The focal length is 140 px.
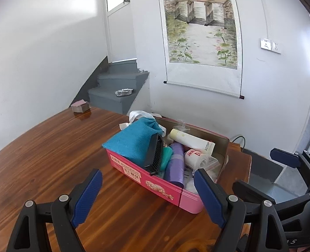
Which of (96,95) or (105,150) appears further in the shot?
(96,95)

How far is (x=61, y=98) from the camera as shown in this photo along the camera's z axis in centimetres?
158.9

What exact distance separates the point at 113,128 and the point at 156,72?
1.14 metres

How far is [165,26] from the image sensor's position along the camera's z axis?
1.06m

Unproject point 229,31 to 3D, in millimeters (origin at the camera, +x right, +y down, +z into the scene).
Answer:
(583, -737, 740)

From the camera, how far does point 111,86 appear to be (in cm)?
176.9

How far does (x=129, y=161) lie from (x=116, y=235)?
14.1 centimetres

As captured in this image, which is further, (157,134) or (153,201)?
(157,134)

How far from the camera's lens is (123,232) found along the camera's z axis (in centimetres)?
17.3

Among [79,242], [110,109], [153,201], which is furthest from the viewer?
[110,109]

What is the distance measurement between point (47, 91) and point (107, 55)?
3.607 ft

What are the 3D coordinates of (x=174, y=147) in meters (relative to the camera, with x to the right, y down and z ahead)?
(0.042, 0.045, 0.283)

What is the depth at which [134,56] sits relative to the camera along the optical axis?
5.331 feet

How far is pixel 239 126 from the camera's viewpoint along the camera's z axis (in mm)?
1033

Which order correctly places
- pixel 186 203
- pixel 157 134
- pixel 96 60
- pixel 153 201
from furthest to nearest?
pixel 96 60 → pixel 157 134 → pixel 153 201 → pixel 186 203

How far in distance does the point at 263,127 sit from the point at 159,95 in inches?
44.73

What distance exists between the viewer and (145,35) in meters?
1.27

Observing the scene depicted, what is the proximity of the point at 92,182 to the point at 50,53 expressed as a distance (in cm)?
206.7

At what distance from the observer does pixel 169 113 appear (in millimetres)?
1555

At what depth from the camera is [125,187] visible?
261 millimetres

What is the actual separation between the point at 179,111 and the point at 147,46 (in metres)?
0.81

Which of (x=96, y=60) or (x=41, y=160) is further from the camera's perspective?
(x=96, y=60)

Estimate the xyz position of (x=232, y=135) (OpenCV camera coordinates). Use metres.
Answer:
(0.721, 0.080, 1.117)
